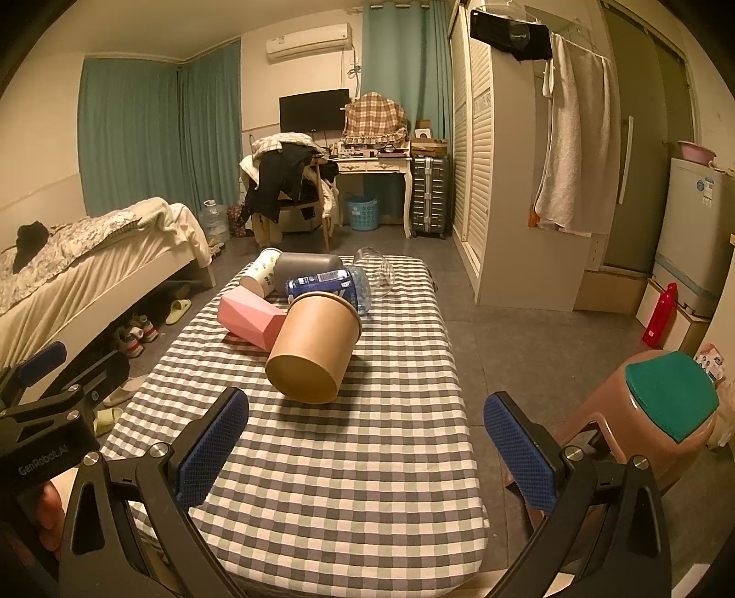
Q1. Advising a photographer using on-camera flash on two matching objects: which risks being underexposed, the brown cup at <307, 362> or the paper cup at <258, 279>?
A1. the paper cup

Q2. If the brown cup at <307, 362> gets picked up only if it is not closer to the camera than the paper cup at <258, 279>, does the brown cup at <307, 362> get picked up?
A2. no

